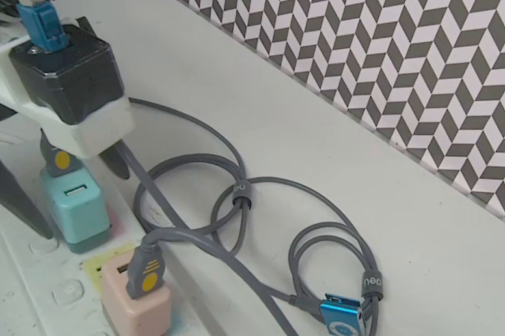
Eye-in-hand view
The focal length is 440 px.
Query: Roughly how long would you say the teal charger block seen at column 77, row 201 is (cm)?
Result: 5.4
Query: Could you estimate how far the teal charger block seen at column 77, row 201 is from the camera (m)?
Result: 0.283
